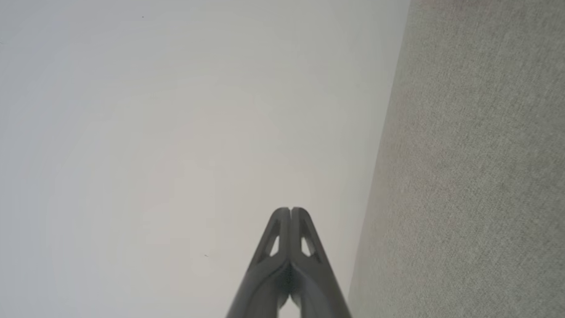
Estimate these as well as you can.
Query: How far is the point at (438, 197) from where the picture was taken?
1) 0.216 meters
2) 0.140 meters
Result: 1
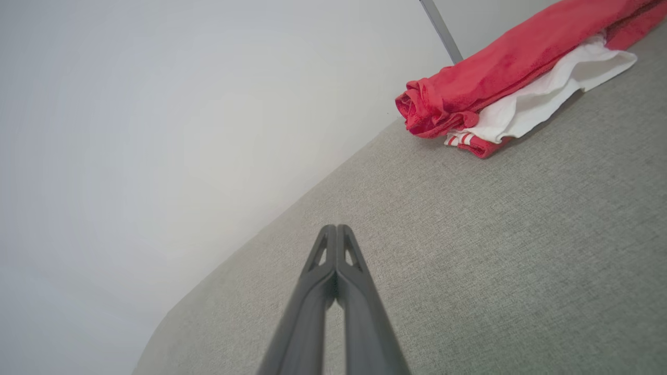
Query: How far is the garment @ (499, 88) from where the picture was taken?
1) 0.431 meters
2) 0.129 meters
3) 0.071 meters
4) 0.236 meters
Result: 4
